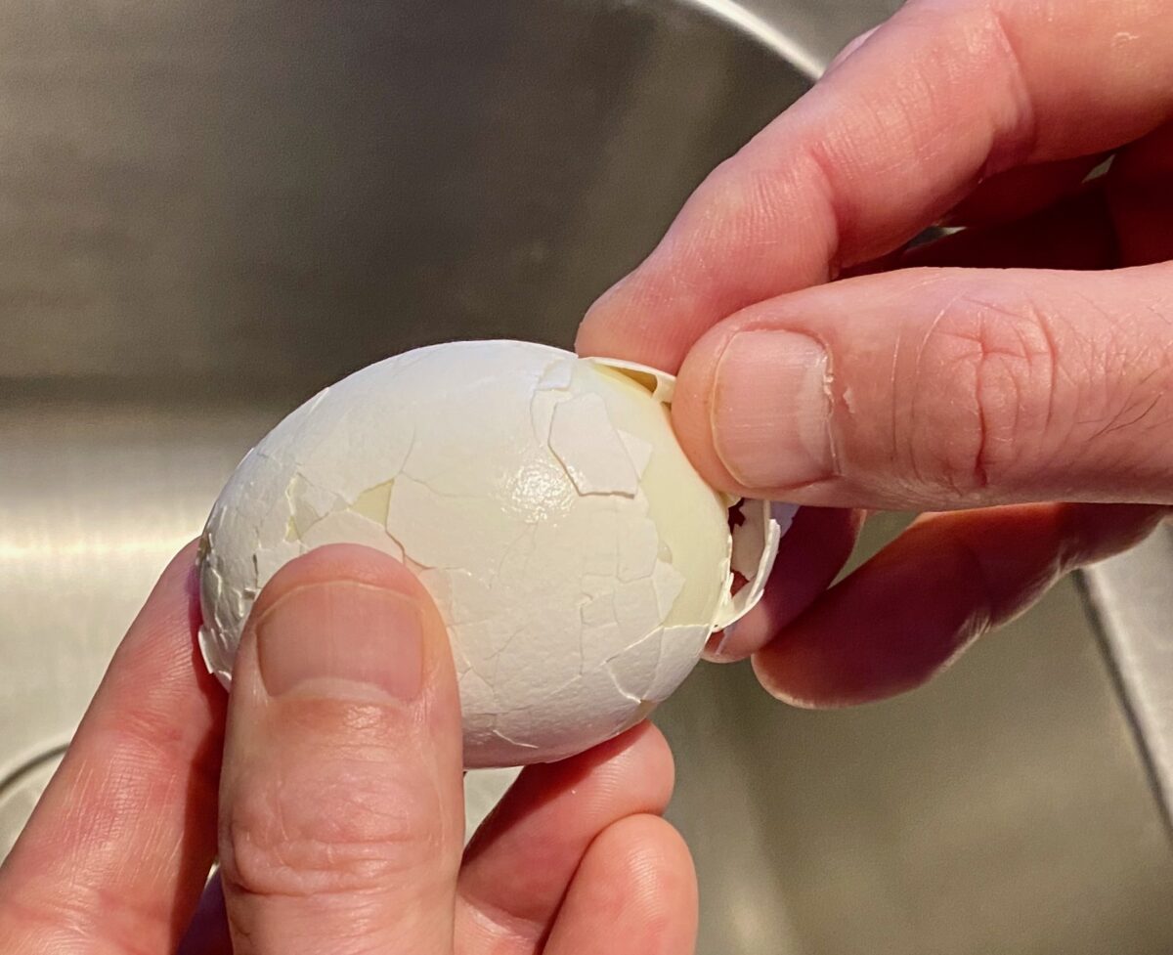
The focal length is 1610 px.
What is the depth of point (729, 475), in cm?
17.8
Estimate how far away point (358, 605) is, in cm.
15.3
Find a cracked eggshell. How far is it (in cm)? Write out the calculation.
Location: (504, 534)
Edges: (241, 463), (758, 595)
Span in the image = sqrt((758 - 241)^2 + (595 - 463)^2) = 534 px
Physical span ≈ 5.5 cm
Depth = focal length * physical span / span in the image = 1610 * 5.5 / 534 = 16.6 cm
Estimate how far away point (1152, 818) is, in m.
0.210
